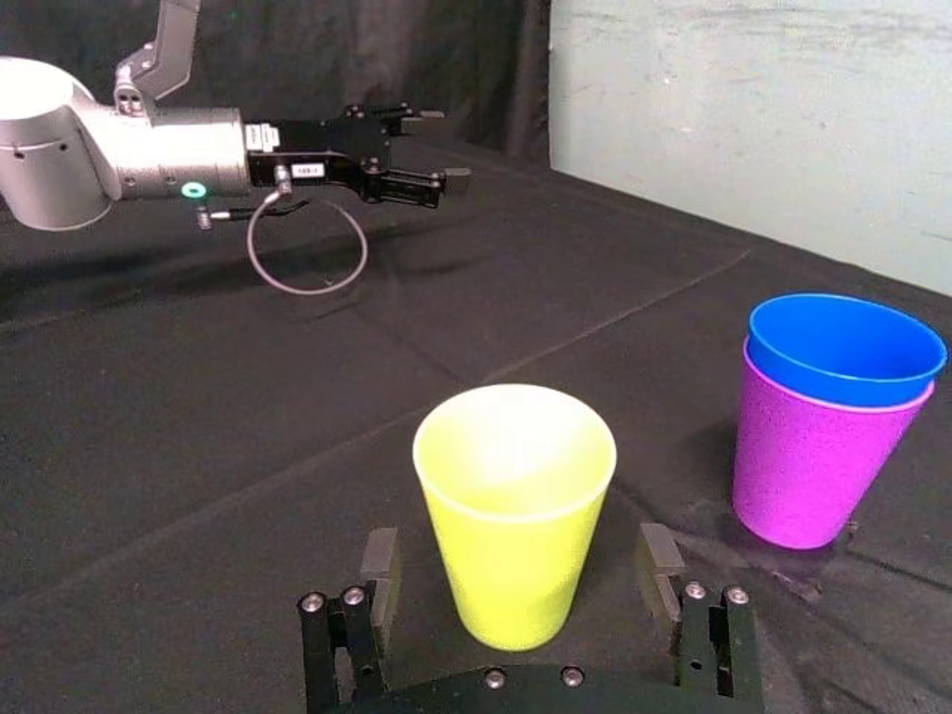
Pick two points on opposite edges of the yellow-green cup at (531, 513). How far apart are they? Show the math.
Physical size ≈ 8.8 cm
Endpoints: (494, 386), (563, 620)
Size in pixels = √((563 - 494)² + (620 - 386)²) = 244 px
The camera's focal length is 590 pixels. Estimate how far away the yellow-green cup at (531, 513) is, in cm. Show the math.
Depth = focal length × physical size / size in pixels = 590 × 8.8 / 244 = 21.3 cm
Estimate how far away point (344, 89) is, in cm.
79.3
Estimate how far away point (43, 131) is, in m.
0.328
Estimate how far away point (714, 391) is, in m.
0.340
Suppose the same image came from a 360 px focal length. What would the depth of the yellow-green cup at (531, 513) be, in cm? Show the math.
Depth = focal length × physical size / size in pixels = 360 × 8.8 / 244 = 13.0 cm
